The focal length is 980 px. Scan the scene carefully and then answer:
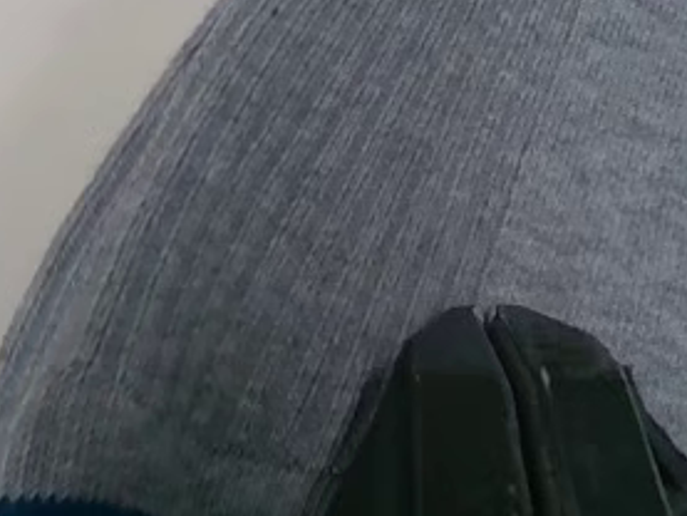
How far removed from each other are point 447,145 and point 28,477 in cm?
5.2

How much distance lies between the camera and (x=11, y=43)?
0.120 metres

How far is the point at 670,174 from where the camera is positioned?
0.348 ft

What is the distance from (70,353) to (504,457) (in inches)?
1.47

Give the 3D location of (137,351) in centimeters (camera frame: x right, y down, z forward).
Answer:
(-1.7, 0.8, 8.4)

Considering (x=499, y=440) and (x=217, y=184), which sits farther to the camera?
(x=217, y=184)

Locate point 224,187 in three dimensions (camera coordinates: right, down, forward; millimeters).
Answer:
(-11, -7, 94)

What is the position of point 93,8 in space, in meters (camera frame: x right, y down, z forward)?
(-0.031, -0.031, 0.122)

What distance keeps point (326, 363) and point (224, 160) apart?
0.022m

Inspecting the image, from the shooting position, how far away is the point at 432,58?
0.350 feet

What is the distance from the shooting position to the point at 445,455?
2.57 inches

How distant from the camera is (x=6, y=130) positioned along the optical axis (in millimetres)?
113

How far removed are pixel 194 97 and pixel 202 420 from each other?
1.31 inches

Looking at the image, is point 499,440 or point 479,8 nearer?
point 499,440

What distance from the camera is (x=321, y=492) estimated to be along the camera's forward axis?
84mm

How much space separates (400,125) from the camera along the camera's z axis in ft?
0.335

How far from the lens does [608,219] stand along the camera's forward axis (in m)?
0.102

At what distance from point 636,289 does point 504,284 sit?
14 millimetres

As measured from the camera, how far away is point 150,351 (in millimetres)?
84
